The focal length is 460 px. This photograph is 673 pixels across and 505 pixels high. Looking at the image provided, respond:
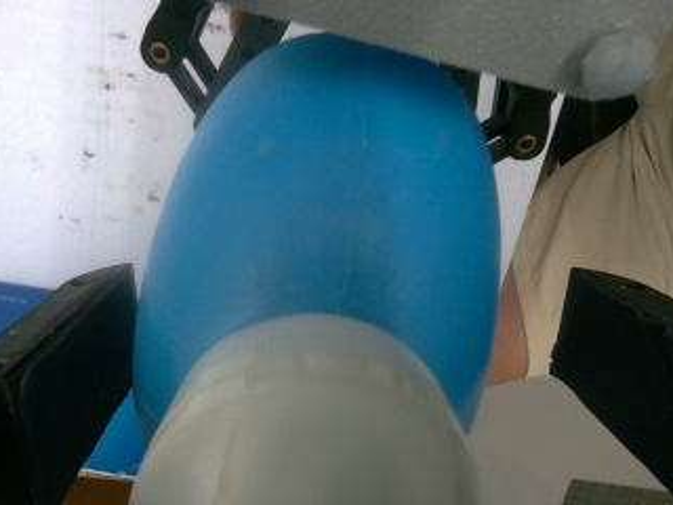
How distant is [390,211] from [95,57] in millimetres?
281

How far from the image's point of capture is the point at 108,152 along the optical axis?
29.5cm

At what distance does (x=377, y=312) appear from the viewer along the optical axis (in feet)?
0.256

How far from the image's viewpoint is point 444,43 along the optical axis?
0.211 ft

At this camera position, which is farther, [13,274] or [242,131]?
[13,274]

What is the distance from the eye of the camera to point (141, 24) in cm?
27.5

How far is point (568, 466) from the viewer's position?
3.318 feet

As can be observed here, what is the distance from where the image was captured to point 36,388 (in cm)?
6.0

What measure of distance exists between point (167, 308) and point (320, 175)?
1.48 inches

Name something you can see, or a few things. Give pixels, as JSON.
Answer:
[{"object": "pale cap", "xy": [308, 419]}]

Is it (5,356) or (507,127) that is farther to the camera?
(507,127)

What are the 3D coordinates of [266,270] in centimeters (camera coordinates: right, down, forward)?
(-1.2, 0.3, 7.8)

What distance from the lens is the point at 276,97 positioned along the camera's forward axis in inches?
3.31

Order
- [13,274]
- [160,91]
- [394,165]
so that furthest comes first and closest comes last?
[13,274]
[160,91]
[394,165]

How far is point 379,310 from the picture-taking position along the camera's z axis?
0.078m

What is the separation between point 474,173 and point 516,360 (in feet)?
1.483

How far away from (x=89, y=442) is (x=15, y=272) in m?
0.307

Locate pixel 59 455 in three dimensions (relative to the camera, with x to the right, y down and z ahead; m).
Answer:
(-0.042, 0.031, 0.065)
